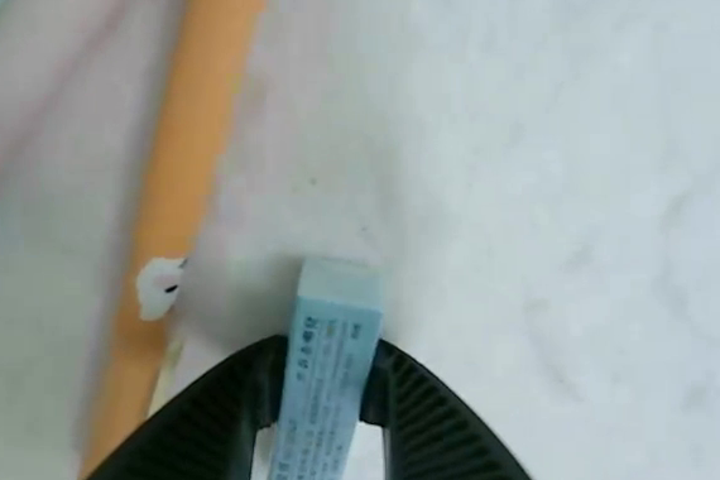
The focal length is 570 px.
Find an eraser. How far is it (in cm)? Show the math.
Position in the image: (318, 394)
Endpoints: (283, 389), (362, 403)
Size in the image = √((362 − 283)² + (403 − 389)²) = 80 px
Actual size ≈ 1.8 cm
Depth = focal length × actual size / size in the image = 570 × 1.8 / 80 = 12.8 cm
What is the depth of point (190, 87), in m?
0.11
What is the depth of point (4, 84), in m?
0.11
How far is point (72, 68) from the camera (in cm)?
11.3
